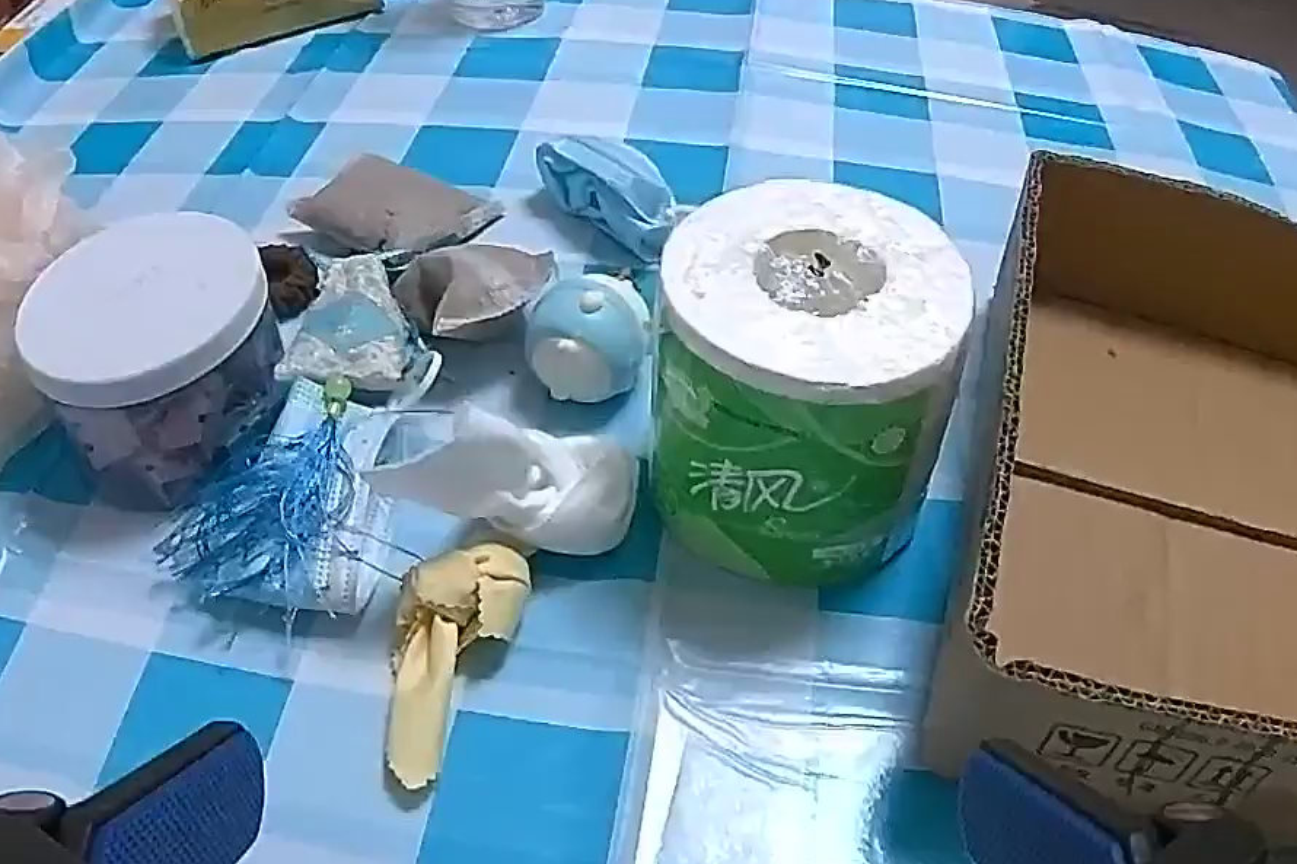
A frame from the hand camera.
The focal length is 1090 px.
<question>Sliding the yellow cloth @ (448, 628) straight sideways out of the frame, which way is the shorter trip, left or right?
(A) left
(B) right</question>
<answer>(A)</answer>
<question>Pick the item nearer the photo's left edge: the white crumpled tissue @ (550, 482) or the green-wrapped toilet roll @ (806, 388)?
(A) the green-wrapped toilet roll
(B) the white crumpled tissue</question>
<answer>(B)</answer>
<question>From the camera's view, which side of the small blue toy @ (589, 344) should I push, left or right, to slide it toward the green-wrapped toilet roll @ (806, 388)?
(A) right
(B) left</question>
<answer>(B)</answer>
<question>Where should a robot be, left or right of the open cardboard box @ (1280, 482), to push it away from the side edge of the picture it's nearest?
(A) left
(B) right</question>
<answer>(B)</answer>
